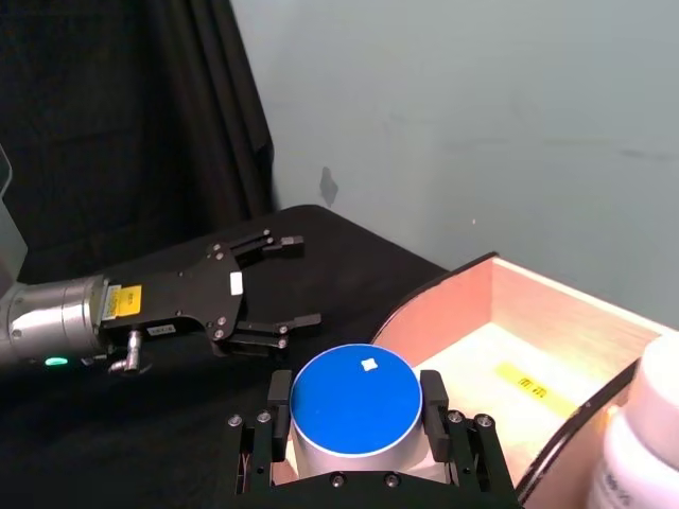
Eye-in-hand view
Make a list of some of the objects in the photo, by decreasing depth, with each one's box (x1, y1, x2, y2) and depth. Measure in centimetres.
black curtain: [0, 0, 273, 283]; 78.6 cm
wooden box: [373, 256, 674, 509]; 26.4 cm
white plastic bottle: [588, 336, 679, 509]; 12.4 cm

